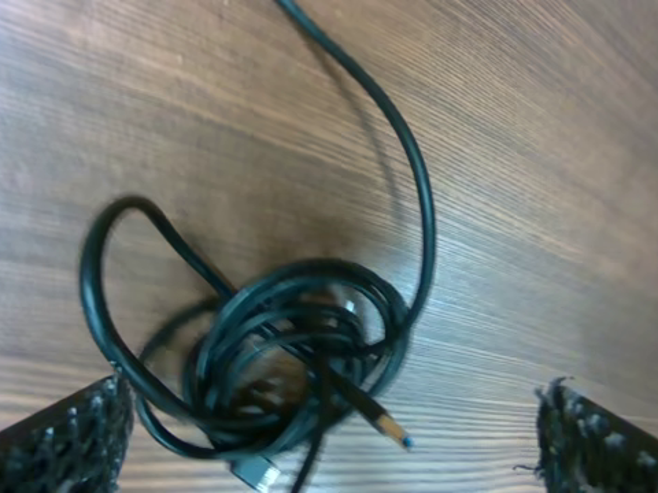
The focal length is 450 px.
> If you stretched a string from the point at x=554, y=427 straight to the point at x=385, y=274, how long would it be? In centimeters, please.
roughly 16.9 cm
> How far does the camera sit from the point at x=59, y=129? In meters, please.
roughly 0.175 m
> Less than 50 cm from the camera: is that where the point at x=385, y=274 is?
yes
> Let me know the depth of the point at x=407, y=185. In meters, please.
roughly 0.253 m
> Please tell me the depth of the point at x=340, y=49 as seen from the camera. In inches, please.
roughly 8.6 in
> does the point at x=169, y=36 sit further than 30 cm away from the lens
no
